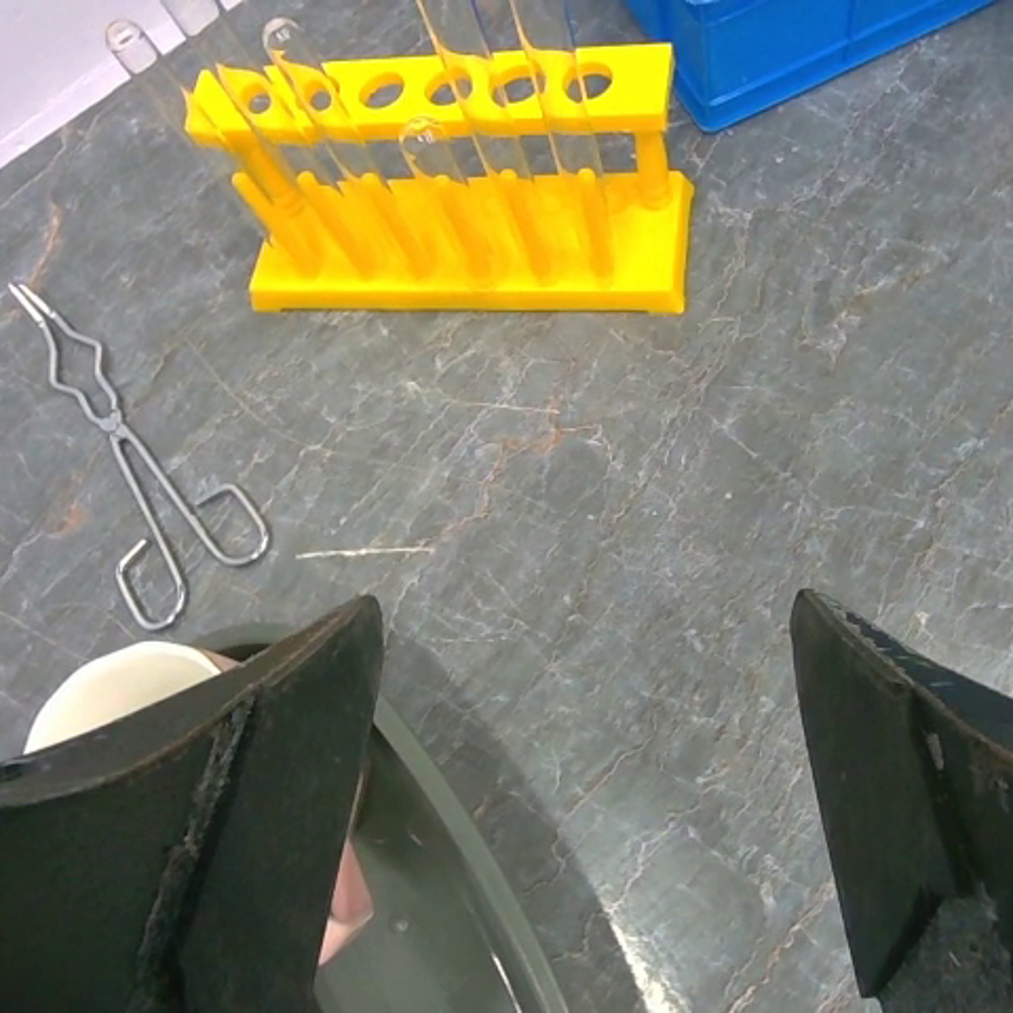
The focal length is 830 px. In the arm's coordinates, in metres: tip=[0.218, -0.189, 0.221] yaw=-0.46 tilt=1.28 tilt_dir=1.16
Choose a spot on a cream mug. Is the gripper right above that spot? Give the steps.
Cream mug: pixel (146, 674)
Spot straight below the gripper: (680, 750)
Offset right in the image ≈ -0.164 m
Offset up in the image ≈ 0.015 m
Image right, in the arm's axes = (cos(yaw), sin(yaw)) = (cos(-0.46), sin(-0.46)) = (0.896, -0.444)
Image up, in the arm's axes = (-sin(yaw), cos(yaw)) = (0.444, 0.896)
Move = offset right * image right + offset up * image up = -0.164 * (0.896, -0.444) + 0.015 * (0.444, 0.896) = (-0.140, 0.086) m
New position = tip + move = (0.218, -0.189) + (-0.140, 0.086) = (0.078, -0.103) m
Distance to move = sqrt((-0.140)^2 + 0.086^2) = 0.164 m
Lined up (within 0.02 m)? 0.164 >= 0.02, so no
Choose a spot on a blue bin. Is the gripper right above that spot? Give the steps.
Blue bin: pixel (746, 53)
Spot straight below the gripper: (680, 750)
Offset right in the image ≈ 0.051 m
Offset up in the image ≈ 0.327 m
Image right, in the arm's axes = (cos(yaw), sin(yaw)) = (cos(-0.46), sin(-0.46)) = (0.896, -0.444)
Image up, in the arm's axes = (-sin(yaw), cos(yaw)) = (0.444, 0.896)
Move = offset right * image right + offset up * image up = 0.051 * (0.896, -0.444) + 0.327 * (0.444, 0.896) = (0.191, 0.270) m
New position = tip + move = (0.218, -0.189) + (0.191, 0.270) = (0.409, 0.081) m
Distance to move = sqrt(0.191^2 + 0.270^2) = 0.331 m
Lined up (within 0.02 m)? 0.331 >= 0.02, so no
